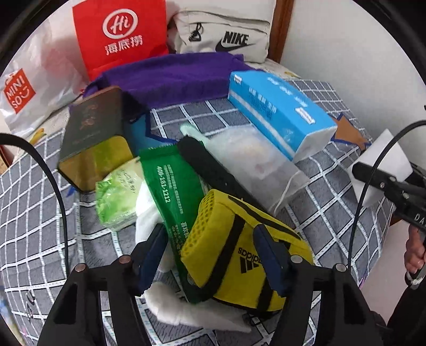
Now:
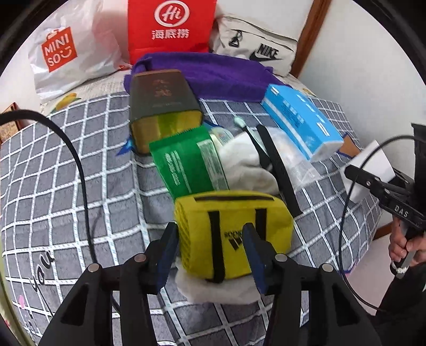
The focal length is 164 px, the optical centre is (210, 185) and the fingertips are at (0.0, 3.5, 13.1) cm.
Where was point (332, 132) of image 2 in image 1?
[319, 117]
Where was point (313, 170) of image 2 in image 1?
[298, 174]
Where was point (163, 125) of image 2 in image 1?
[98, 158]
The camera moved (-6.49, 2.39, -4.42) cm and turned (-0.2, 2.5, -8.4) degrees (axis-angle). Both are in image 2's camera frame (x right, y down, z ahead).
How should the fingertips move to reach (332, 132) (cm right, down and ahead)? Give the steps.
Match in image 1: (319, 117)
Lens distortion: too large to triangulate
Depth ~ 20.6 cm
Right of the camera ~ 20.5 cm
Down from the camera ~ -8.8 cm
Offset = (right, down, depth) - fingertips = (20.5, -8.8, 20.6) - (0.0, 3.5, 13.1) = (20.5, -12.3, 7.5) cm
Is that point where the fingertips would close? no
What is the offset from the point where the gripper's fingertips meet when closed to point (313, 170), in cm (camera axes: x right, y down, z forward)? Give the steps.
Match in image 1: (298, 174)
Lens distortion: too large to triangulate
Depth ~ 21.2 cm
Right of the camera ~ 15.6 cm
Down from the camera ~ -2.3 cm
Offset = (right, down, depth) - fingertips = (15.6, -2.3, 21.2) - (0.0, 3.5, 13.1) = (15.6, -5.8, 8.1) cm
Is that point where the fingertips would close? no
